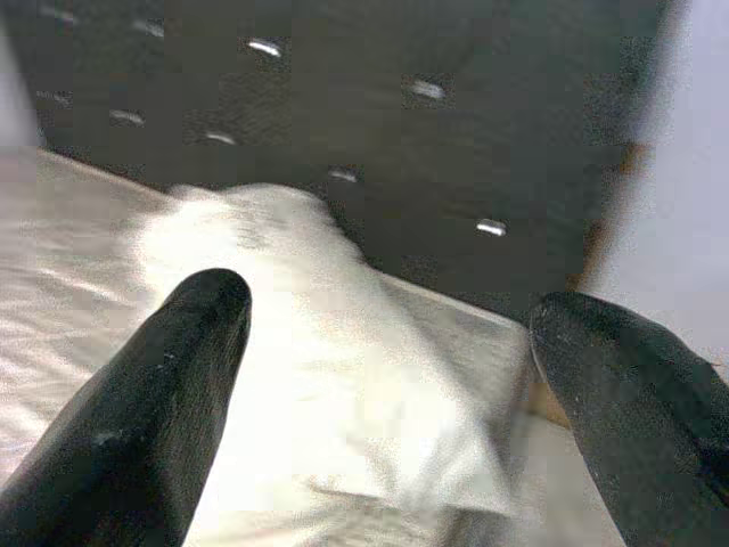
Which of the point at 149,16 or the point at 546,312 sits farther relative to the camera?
the point at 149,16

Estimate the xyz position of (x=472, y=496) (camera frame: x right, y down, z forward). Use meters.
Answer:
(0.109, 0.232, 0.481)

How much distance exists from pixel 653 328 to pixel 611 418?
0.66 inches

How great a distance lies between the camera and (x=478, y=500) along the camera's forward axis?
0.484 m

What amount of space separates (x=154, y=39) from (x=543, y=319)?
978 millimetres

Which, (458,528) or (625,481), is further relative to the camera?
(458,528)

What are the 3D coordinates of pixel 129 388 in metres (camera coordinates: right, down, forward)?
(-0.031, 0.015, 0.061)

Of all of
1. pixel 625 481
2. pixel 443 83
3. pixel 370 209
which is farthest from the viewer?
pixel 370 209

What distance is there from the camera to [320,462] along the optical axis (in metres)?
0.416

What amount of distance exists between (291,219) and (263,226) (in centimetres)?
4.4

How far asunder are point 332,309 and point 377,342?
2.55 inches

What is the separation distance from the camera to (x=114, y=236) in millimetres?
897

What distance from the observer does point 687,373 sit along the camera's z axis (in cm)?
6.7

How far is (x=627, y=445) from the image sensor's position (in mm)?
72

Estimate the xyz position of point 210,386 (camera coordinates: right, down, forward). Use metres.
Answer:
(-0.026, 0.019, 0.078)

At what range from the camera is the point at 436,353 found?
501 mm

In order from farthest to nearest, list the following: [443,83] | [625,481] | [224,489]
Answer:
[443,83] → [224,489] → [625,481]

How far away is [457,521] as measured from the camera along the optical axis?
19.70 inches

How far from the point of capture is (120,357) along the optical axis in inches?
2.68

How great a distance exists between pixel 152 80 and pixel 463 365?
792mm

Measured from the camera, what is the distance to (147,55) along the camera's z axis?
0.882 metres

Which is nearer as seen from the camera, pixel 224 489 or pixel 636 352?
pixel 636 352
